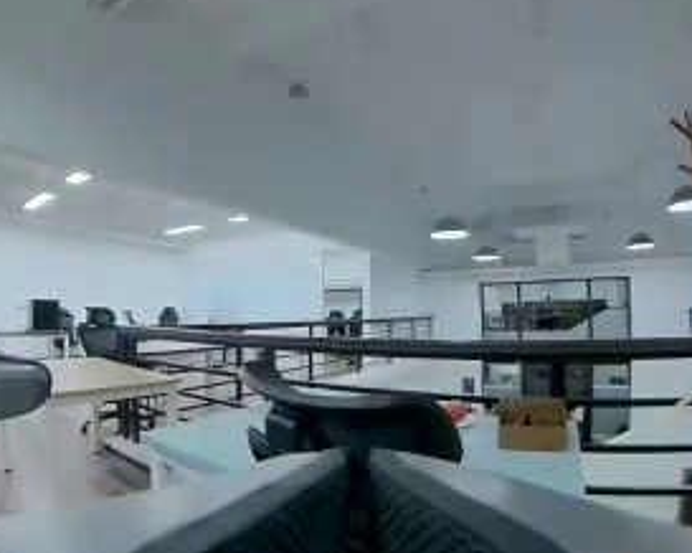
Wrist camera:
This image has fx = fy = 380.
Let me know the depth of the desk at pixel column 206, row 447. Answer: 106 cm
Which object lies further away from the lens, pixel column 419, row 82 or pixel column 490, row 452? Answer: pixel column 419, row 82
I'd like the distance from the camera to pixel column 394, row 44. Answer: 328 cm
